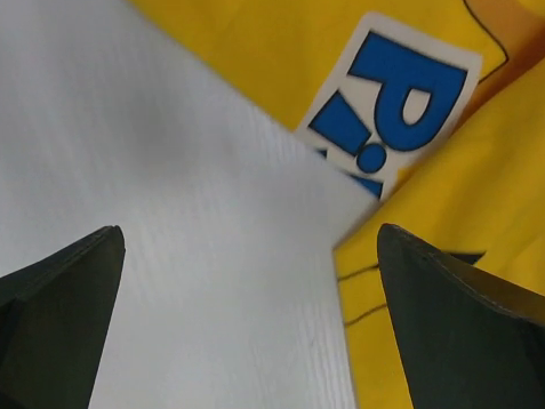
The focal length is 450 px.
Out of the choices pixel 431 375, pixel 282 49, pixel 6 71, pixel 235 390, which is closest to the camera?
pixel 431 375

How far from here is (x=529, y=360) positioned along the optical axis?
0.235 feet

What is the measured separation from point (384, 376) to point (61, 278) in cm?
23.7

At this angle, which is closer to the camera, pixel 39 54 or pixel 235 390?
pixel 39 54

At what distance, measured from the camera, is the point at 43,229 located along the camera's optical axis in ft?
0.618

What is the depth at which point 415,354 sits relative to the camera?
12.0 cm

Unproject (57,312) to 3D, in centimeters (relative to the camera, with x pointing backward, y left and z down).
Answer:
(-9.9, 4.9, 2.4)

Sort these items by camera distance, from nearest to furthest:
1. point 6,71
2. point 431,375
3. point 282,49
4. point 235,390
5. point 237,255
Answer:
point 431,375 → point 6,71 → point 282,49 → point 237,255 → point 235,390

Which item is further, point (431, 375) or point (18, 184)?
point (18, 184)

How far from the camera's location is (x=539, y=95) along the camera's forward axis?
245 mm

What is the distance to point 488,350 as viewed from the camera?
84 mm

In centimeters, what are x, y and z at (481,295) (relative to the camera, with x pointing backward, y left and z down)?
(-9.0, -4.1, 1.8)

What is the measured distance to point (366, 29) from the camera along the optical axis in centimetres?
20.5

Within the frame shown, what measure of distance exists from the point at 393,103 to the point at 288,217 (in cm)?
7.7

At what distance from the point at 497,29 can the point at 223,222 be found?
0.557ft

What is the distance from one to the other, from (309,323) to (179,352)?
0.234ft

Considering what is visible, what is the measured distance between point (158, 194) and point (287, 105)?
0.236ft

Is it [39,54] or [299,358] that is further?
[299,358]

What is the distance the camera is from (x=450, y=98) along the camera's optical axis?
23.4 cm

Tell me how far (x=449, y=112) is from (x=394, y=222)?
64mm

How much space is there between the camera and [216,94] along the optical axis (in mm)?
193

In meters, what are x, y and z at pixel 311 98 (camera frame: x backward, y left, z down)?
(-0.208, -0.018, -0.050)

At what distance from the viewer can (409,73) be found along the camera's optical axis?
0.221 metres
